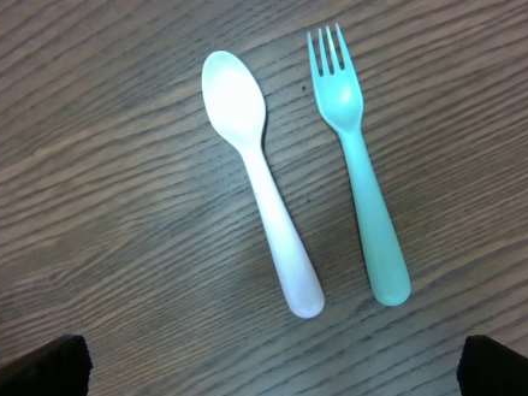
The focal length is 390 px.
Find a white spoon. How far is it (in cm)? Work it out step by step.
Position in the image: (236, 107)
Edge pixels: (217, 52), (306, 317)
Apparent size = √((306 - 217)² + (317 - 52)²) = 280 px
True size ≈ 15.9 cm
Depth = focal length · true size / apparent size = 390 · 15.9 / 280 = 22.1 cm
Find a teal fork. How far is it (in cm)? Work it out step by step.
Position in the image: (334, 83)
Edge pixels: (319, 29), (397, 303)
Apparent size = √((397 - 319)² + (303 - 29)²) = 285 px
True size ≈ 16.2 cm
Depth = focal length · true size / apparent size = 390 · 16.2 / 285 = 22.2 cm
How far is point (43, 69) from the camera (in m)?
0.23
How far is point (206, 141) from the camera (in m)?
0.23
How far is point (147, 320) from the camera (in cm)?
24.5
